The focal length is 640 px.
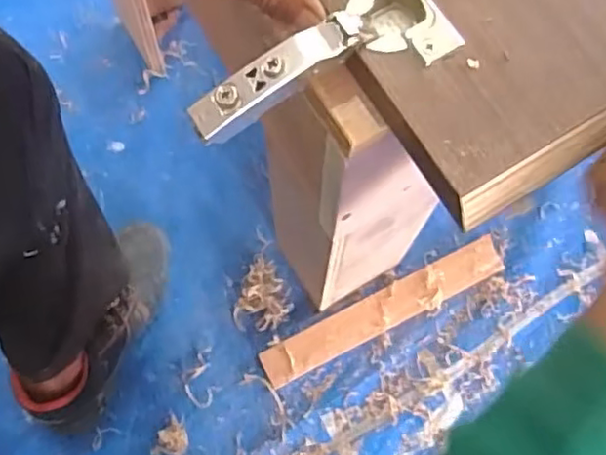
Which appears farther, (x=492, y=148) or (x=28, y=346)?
(x=28, y=346)

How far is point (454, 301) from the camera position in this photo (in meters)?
0.91

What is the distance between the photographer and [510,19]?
29.1cm

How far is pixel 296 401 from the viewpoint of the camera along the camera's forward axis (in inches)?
33.82

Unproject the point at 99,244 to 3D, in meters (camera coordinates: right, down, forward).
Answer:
(-0.225, 0.019, 0.715)

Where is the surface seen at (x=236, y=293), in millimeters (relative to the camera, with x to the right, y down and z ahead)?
(-92, 91, 889)

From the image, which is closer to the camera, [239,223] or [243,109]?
[243,109]

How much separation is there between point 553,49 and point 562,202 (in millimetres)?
693

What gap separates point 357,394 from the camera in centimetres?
85.8

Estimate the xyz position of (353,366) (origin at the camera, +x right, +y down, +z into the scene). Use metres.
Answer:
(0.070, 0.191, 0.873)

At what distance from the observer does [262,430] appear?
2.785ft

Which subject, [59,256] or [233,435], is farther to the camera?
[233,435]

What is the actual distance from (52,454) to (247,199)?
0.42m

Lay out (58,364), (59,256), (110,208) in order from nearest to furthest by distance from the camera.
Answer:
1. (59,256)
2. (58,364)
3. (110,208)

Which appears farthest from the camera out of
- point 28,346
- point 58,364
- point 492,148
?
point 58,364

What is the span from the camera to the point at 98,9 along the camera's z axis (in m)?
1.03

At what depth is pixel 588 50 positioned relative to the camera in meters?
0.29

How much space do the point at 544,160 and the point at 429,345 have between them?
0.64m

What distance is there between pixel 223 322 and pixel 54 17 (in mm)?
568

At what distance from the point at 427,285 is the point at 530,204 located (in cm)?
19.9

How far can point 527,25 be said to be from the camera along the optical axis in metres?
0.29

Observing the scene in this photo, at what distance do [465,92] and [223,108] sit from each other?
0.11m

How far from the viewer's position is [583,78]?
282 mm
